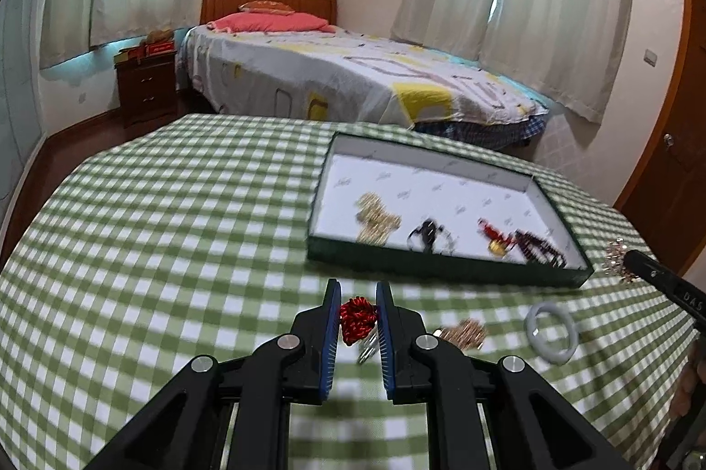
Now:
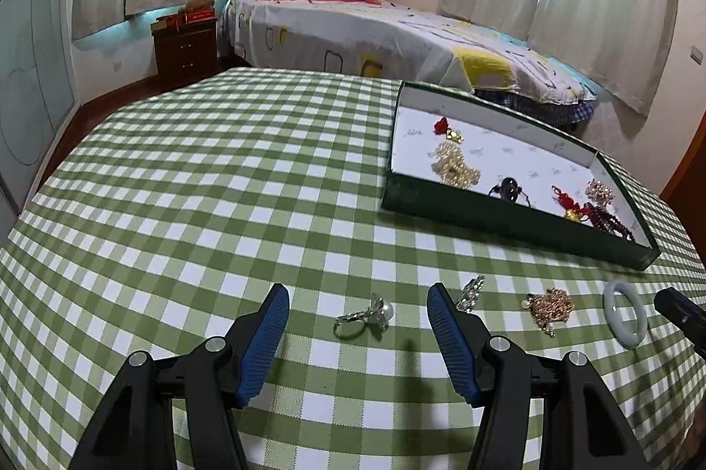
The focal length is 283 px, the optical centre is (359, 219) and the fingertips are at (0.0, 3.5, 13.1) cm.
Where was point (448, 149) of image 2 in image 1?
[369, 200]
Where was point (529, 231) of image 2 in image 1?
[443, 271]
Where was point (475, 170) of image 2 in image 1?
[395, 216]
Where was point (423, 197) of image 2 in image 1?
[339, 251]
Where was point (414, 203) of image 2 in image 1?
[334, 256]
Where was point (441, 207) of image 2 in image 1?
[358, 260]
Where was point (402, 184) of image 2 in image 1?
[322, 241]
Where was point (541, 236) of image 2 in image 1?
[456, 273]
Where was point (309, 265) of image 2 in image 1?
[247, 315]
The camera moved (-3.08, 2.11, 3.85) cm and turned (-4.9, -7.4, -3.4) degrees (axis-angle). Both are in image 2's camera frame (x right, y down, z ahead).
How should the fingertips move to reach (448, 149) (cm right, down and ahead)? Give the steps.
Same point in image 1: (369, 200)
Lens distortion: too large to triangulate
Estimated depth: about 23.6 cm
Right of the camera: about 7.9 cm
Down from the camera: about -6.1 cm
Offset = (right, down, depth) - fingertips = (7.9, -6.1, 23.6) - (0.0, 3.5, 13.1) = (7.9, -9.6, 10.5) cm
Is that point where the fingertips would close? no
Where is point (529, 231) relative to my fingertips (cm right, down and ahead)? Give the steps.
Same point in image 1: (443, 271)
Lens distortion: too large to triangulate
Estimated depth: about 19.2 cm
Right of the camera: about 13.3 cm
Down from the camera: about 1.0 cm
Offset = (right, down, depth) - fingertips = (13.3, 1.0, 19.2) - (0.0, 3.5, 13.1) = (13.3, -2.5, 6.1) cm
Is that point where the fingertips would close? no
